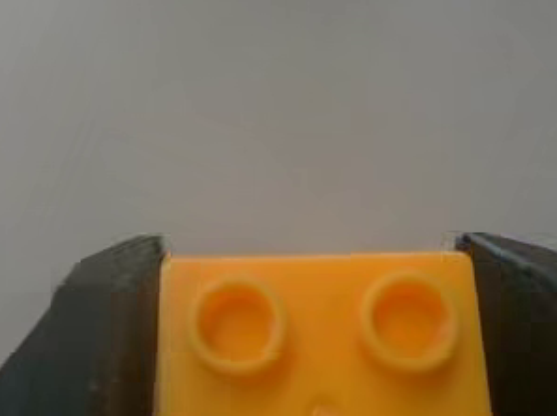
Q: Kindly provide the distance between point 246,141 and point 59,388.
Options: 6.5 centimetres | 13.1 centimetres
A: 6.5 centimetres
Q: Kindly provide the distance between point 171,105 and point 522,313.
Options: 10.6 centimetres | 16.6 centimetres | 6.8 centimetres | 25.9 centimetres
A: 6.8 centimetres
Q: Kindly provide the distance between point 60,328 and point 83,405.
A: 1.3 centimetres
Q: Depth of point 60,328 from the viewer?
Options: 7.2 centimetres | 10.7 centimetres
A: 7.2 centimetres
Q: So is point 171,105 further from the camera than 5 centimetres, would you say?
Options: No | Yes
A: Yes
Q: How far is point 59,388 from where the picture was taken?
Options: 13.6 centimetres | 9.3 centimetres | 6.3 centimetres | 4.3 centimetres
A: 6.3 centimetres
